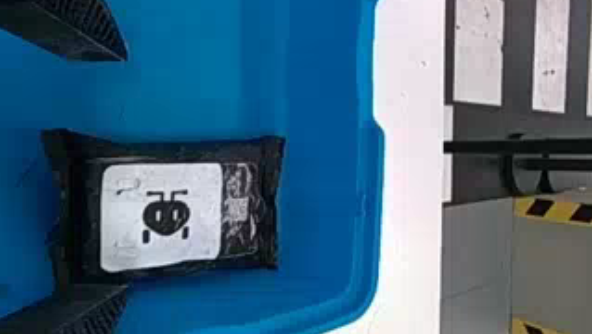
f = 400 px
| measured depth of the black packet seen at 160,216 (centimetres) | 20 |
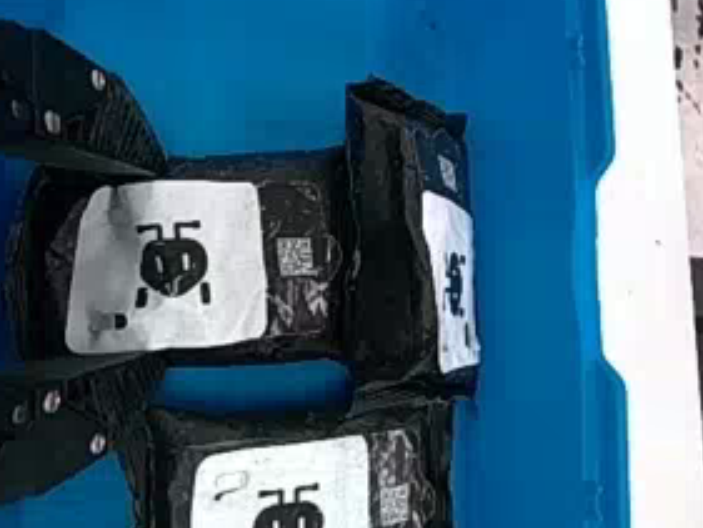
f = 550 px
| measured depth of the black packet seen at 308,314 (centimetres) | 19 |
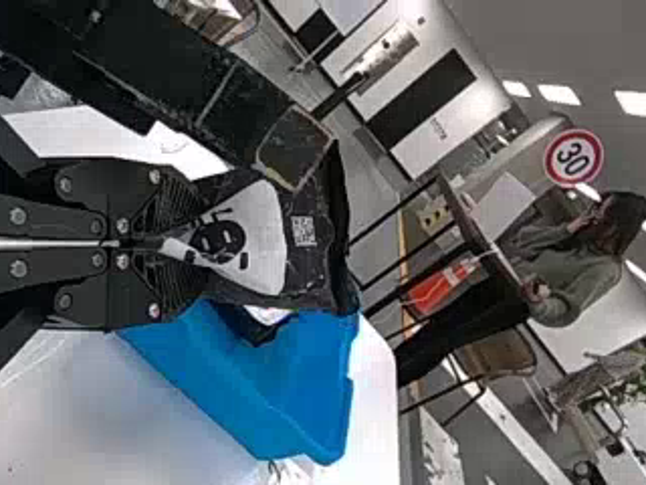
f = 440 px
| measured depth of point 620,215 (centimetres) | 166 |
